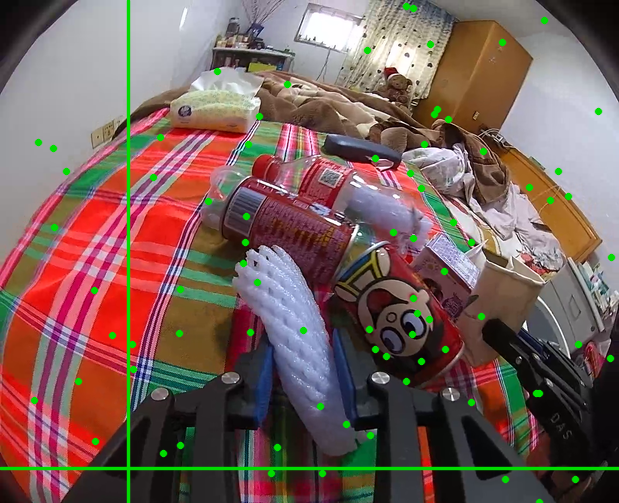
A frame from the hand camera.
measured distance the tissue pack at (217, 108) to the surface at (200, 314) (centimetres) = 31.2
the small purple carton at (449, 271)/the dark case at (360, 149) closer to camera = small purple carton
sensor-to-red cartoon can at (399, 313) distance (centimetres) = 12.0
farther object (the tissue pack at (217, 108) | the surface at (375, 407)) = tissue pack at (217, 108)
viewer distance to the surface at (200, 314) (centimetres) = 13.1
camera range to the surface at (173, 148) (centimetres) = 24.4
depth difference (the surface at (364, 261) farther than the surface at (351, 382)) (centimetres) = 5.6
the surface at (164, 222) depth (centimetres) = 16.4
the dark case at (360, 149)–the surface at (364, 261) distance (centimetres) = 28.3
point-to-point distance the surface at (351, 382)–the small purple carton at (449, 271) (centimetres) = 12.0
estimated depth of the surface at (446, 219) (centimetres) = 32.0
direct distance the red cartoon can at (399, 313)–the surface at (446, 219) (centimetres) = 28.1
